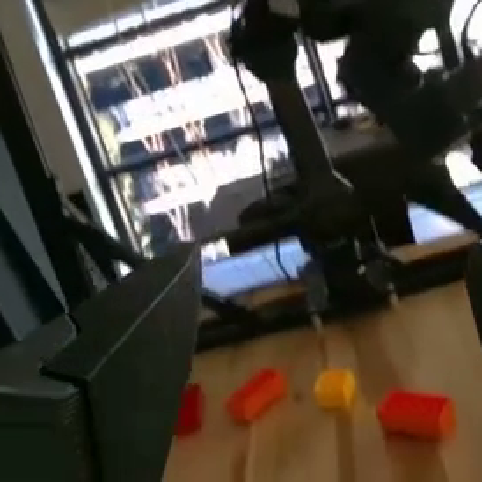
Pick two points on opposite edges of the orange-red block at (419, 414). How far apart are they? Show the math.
Real size ≈ 6.6 cm
Edge pixels: (379, 409), (454, 420)
Size in pixels = √((454 − 379)² + (420 − 409)²) = 76 px
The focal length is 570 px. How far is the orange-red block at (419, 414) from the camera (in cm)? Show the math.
Distance from the camera = focal length × real size ÷ size in pixels = 570 × 6.6 ÷ 76 = 49.5 cm
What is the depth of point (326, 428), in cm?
55.1
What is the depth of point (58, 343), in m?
0.066
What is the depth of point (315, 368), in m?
0.666
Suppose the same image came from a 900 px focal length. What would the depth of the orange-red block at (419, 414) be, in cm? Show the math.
Distance from the camera = focal length × real size ÷ size in pixels = 900 × 6.6 ÷ 76 = 78.2 cm
